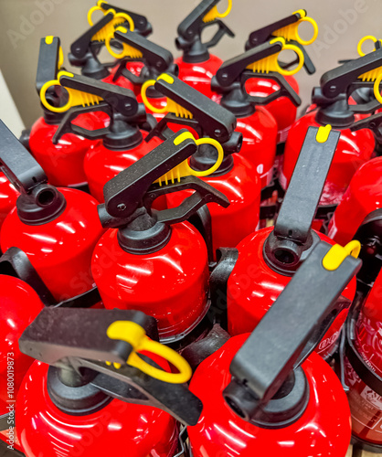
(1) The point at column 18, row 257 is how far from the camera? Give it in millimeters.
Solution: About 467 millimeters.
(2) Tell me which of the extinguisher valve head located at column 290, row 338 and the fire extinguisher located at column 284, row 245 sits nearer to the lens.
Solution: The extinguisher valve head.
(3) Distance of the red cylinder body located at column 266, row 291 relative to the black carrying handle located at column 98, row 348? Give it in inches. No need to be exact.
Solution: About 6 inches.
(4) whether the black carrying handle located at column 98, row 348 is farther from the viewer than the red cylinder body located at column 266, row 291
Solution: No.
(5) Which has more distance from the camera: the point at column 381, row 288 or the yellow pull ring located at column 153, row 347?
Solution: The point at column 381, row 288.
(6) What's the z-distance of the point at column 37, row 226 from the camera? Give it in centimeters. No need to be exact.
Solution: About 48 centimeters.
